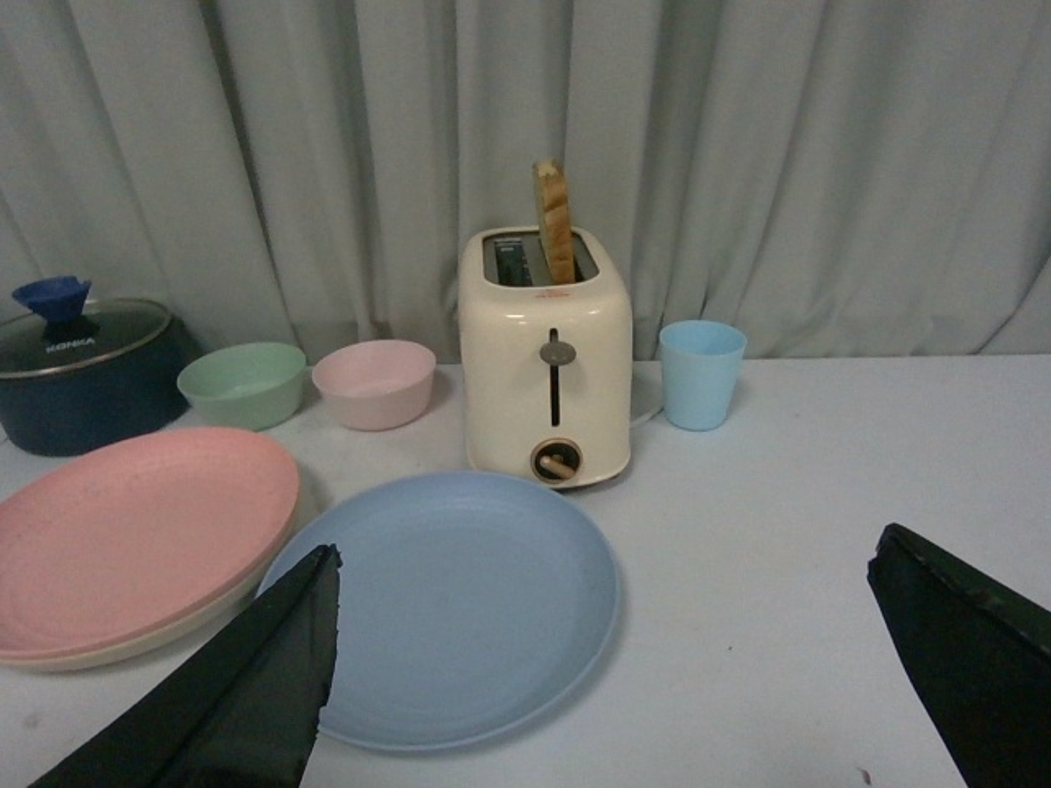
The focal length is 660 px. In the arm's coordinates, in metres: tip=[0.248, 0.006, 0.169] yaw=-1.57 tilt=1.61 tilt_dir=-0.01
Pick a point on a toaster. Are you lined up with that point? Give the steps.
Toaster: at (546, 345)
Where the gripper would land if it went straight down: below the image
Gap right in the image ≈ 0.002 m
Gap up in the image ≈ 0.333 m
Image right, in the arm's axes = (cos(yaw), sin(yaw)) = (cos(-1.57), sin(-1.57)) = (0.001, -1.000)
Image up, in the arm's axes = (-sin(yaw), cos(yaw)) = (1.000, 0.001)
Move = gap right × image right + gap up × image up = 0.002 × (0.001, -1.000) + 0.333 × (1.000, 0.001) = (0.333, -0.002) m
Goal = tip + move = (0.248, 0.006) + (0.333, -0.002) = (0.581, 0.004) m
Distance to move = √(0.333² + (-0.002)²) = 0.333 m
Lined up (within 0.02 m)? 0.333 ≥ 0.02, so no
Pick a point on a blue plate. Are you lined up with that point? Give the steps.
Blue plate: at (480, 586)
Where the gripper would land if it went straight down: below the image
Gap right in the image ≈ -0.046 m
Gap up in the image ≈ 0.250 m
Image right, in the arm's axes = (cos(yaw), sin(yaw)) = (cos(-1.57), sin(-1.57)) = (0.001, -1.000)
Image up, in the arm's axes = (-sin(yaw), cos(yaw)) = (1.000, 0.001)
Move = gap right × image right + gap up × image up = -0.046 × (0.001, -1.000) + 0.250 × (1.000, 0.001) = (0.250, 0.046) m
Goal = tip + move = (0.248, 0.006) + (0.250, 0.046) = (0.498, 0.052) m
Distance to move = √(0.250² + 0.046²) = 0.254 m
Lined up (within 0.02 m)? 0.254 ≥ 0.02, so no
